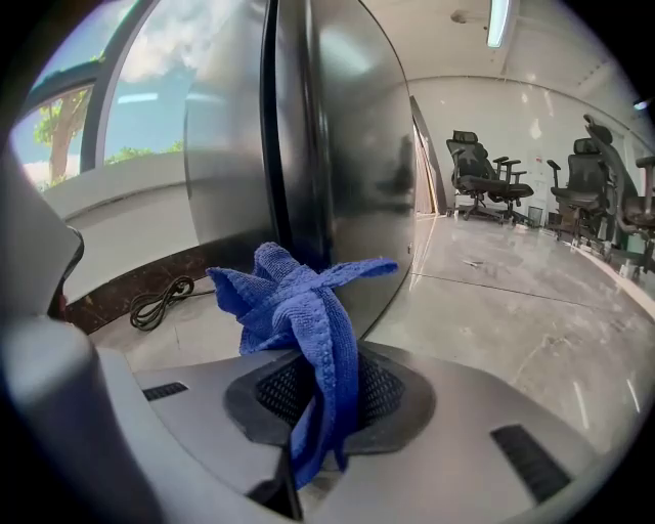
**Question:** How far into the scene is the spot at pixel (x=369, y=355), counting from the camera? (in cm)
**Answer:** roughly 8.0 centimetres

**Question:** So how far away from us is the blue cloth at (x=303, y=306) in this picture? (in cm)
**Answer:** roughly 8.3 centimetres

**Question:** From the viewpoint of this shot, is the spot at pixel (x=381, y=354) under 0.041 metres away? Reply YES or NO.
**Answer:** NO

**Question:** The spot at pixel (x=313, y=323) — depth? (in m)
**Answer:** roughly 0.079 metres

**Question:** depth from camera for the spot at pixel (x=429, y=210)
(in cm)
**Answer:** roughly 203.1 centimetres

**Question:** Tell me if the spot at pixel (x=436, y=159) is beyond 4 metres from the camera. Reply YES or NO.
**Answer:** NO

